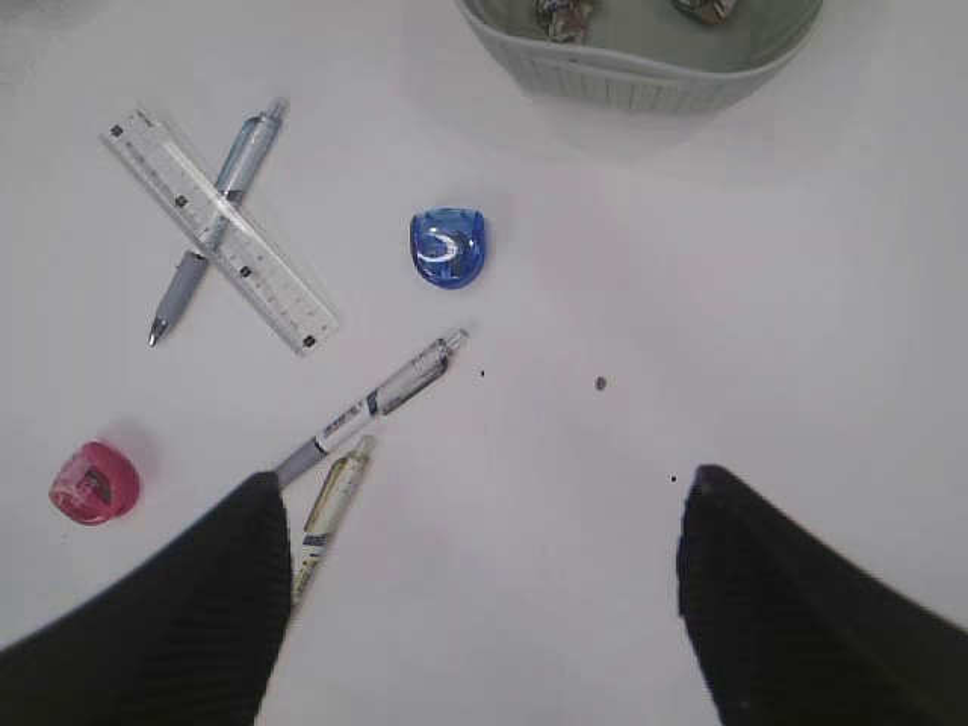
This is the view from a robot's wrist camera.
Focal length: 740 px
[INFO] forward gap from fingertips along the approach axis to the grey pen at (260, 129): 0.309 metres
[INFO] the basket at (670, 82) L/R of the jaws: right
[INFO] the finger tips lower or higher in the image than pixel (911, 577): higher
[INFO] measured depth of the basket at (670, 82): 0.293 metres
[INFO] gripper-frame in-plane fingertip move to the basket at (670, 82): right 0.079 metres, up 0.042 metres
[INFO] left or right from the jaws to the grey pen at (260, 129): left
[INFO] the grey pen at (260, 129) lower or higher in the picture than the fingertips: higher
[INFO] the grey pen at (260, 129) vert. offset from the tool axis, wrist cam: up 0.009 metres
